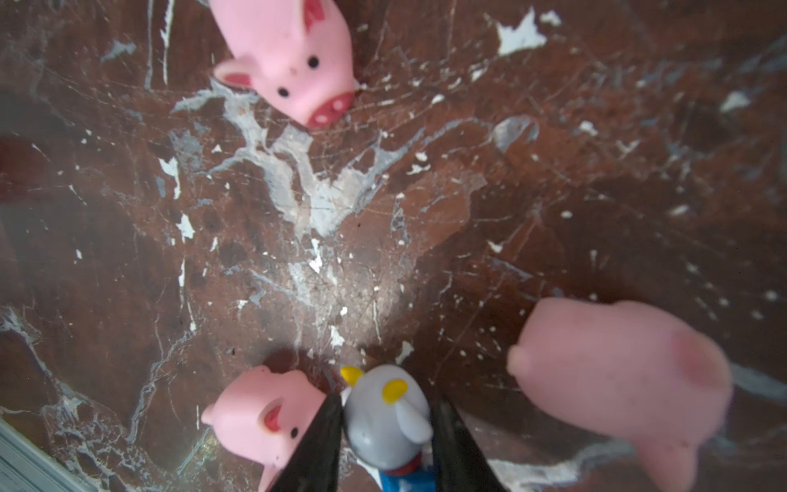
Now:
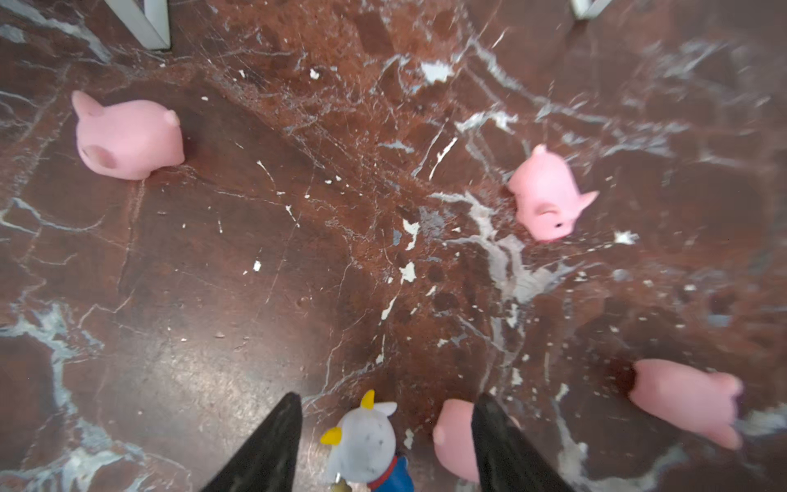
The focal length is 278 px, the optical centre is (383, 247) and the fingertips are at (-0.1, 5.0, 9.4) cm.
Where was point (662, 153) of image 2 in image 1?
out of view
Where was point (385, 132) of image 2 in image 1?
[100, 36]
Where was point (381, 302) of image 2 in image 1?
[174, 268]
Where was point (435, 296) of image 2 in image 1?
[220, 249]
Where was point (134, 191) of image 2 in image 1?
out of view
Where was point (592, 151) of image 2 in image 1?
out of view
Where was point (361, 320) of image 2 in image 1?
[165, 290]
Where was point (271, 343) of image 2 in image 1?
[115, 322]
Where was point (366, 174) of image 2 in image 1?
[107, 113]
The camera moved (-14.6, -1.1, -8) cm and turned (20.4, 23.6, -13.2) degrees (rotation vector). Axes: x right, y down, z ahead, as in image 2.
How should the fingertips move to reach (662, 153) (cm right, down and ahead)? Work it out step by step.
Match in image 1: out of view, so can't triangulate
Depth by eye: about 19.1 cm
Right of the camera: about 19.3 cm
Down from the camera: about -6.1 cm
From the fingertips = (right, down, depth) - fingertips = (19.3, -6.1, 19.1) - (-0.1, 5.0, 9.4) = (19.4, -11.1, 9.7) cm
Is that point where the fingertips would close? no
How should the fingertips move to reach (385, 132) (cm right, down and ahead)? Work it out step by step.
Match in image 1: (100, 36)
Lens distortion: small
With the camera's turn undone = (100, 36) rotated by (-20.4, -23.6, 13.2) degrees = (-48, 2)
Parallax in x = -48 - 385 = -433 px
Pixels from centre = -48 - 383 = -431 px
Depth = (focal length * move right - pixels from centre * move ahead) / parallax = (278 * (-14.6) - (-431) * (-8)) / (-433) = (-4058.8 - 3448) / (-433) = -7506.8 / (-433) = 17.3 cm
Right of the camera: about 0.1 cm
Down from the camera: about -6.7 cm
From the fingertips = (right, down, depth) - fingertips = (0.1, -6.7, 17.3) - (-0.1, 5.0, 9.4) = (0.2, -11.7, 7.9) cm
Is that point where the fingertips would close? no
